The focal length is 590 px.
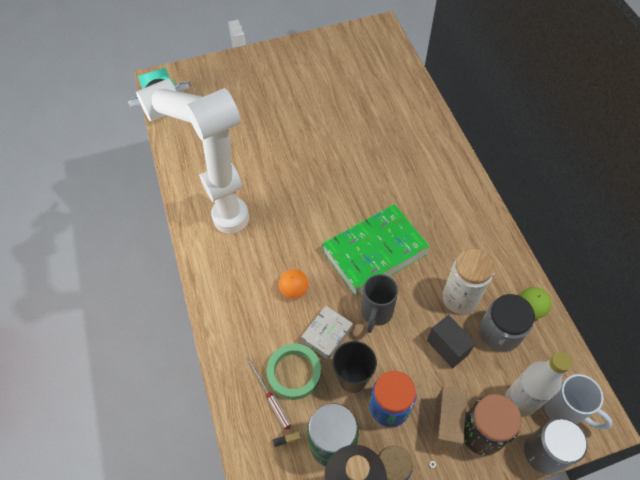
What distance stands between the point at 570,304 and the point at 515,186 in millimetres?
333

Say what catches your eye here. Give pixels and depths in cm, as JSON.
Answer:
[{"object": "can", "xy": [555, 446], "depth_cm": 95.7}, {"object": "box", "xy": [450, 341], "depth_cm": 109.1}]

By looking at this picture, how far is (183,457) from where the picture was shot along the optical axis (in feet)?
5.82

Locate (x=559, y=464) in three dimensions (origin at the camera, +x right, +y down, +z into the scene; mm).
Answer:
(391, 366, 957)

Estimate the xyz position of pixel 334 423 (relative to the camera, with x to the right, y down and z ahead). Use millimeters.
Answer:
(24, 300, 960)

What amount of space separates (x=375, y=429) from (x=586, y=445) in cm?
35.5

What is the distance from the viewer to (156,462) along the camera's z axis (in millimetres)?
1769

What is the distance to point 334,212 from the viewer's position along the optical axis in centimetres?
132.3

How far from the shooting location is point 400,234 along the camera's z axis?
1251 millimetres

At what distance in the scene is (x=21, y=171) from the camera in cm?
233.2

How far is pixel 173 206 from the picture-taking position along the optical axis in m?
1.34

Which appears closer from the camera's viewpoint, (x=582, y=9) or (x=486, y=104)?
(x=582, y=9)

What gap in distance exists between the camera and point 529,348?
1155 millimetres

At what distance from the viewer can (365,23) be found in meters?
1.64

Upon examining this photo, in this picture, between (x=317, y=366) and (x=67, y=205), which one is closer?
(x=317, y=366)

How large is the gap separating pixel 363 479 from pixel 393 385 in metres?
0.27

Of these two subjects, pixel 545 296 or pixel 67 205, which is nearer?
pixel 545 296

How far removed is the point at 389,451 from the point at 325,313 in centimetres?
30.7
